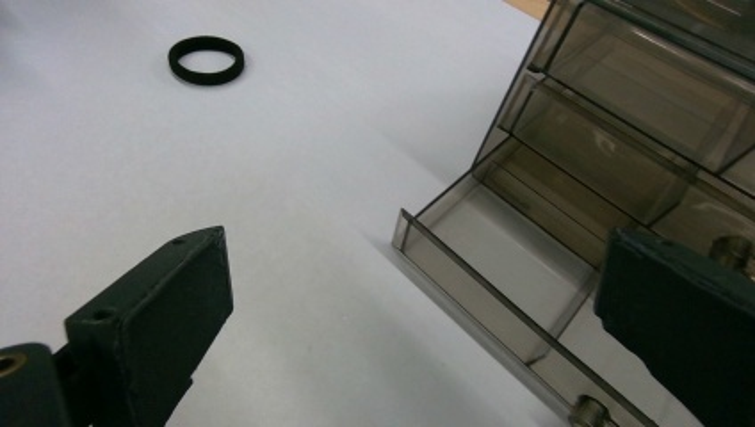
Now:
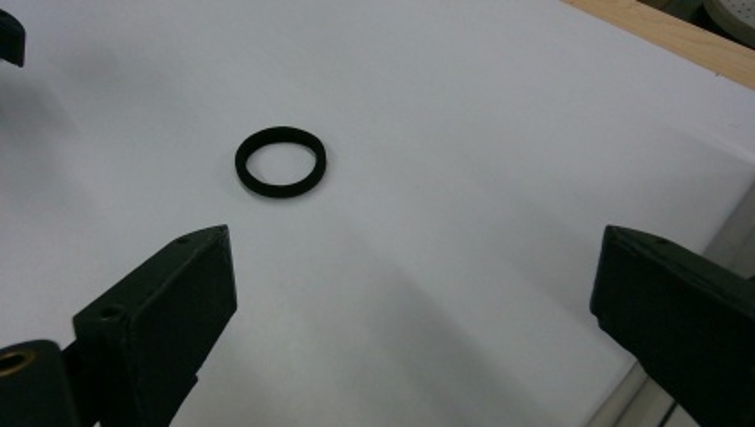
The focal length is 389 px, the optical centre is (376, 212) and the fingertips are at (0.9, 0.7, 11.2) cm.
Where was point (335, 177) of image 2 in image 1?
[251, 74]
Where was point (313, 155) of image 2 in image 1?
[233, 57]
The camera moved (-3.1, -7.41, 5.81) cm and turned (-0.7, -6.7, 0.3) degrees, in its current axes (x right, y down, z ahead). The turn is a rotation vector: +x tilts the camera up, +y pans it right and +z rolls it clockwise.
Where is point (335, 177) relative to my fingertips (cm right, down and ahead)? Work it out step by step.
Match in image 1: (251, 74)
Lens distortion: small
Without the rotation = (251, 74) rotated by (0.7, 6.7, -0.3) degrees = (298, 73)
Disparity in y = 73 − 177 = -104 px
Pixels from centre = 73 − 212 = -139 px
Depth = (focal length × move down − pixels from centre × move ahead) / disparity = (389 × (-7.41) − (-139) × 5.81) / (-104) = (-2882.49 − (-807.59)) / (-104) = -2074.9 / (-104) = 20.0 cm
Right of the camera = (x − centre x) × depth / focal length = (335 − 376) × 20.0 / 389 = -2.1 cm
Down from the camera = (y − centre y) × depth / focal length = (177 − 212) × 20.0 / 389 = -1.8 cm
From the fingertips = (right, down, depth) − fingertips = (-2.1, -1.8, 20.0) − (0.9, 0.7, 11.2) = (-3.0, -2.5, 8.8) cm
Would the fingertips close on that exact spot? no
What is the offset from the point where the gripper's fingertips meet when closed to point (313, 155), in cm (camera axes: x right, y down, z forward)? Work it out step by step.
Match in image 1: (233, 57)
Lens distortion: small
Without the rotation = (233, 57) rotated by (0.7, 6.7, -0.3) degrees = (281, 58)
Disparity in y = 58 − 155 = -97 px
Pixels from centre = 58 − 212 = -154 px
Depth = (focal length × move down − pixels from centre × move ahead) / disparity = (389 × (-7.41) − (-154) × 5.81) / (-97) = (-2882.49 − (-894.74)) / (-97) = -1987.75 / (-97) = 20.5 cm
Right of the camera = (x − centre x) × depth / focal length = (313 − 376) × 20.5 / 389 = -3.3 cm
Down from the camera = (y − centre y) × depth / focal length = (155 − 212) × 20.5 / 389 = -3.0 cm
From the fingertips = (right, down, depth) − fingertips = (-3.3, -3.0, 20.5) − (0.9, 0.7, 11.2) = (-4.2, -3.7, 9.3) cm
Would the fingertips close on that exact spot? no
